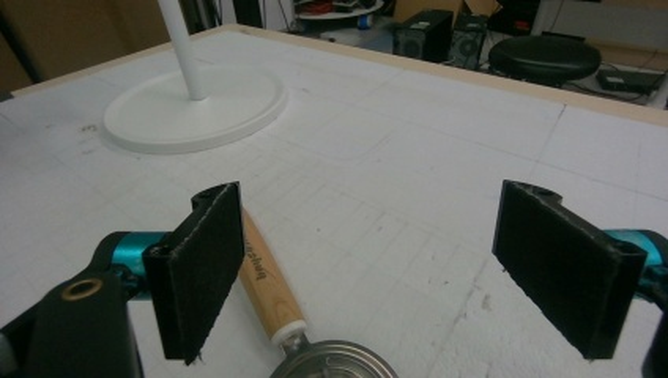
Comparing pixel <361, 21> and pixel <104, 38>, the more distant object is pixel <361, 21>.
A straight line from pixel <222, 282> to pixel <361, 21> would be 3407 mm long.
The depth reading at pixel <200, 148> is 339 mm.
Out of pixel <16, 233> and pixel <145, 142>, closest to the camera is pixel <16, 233>.
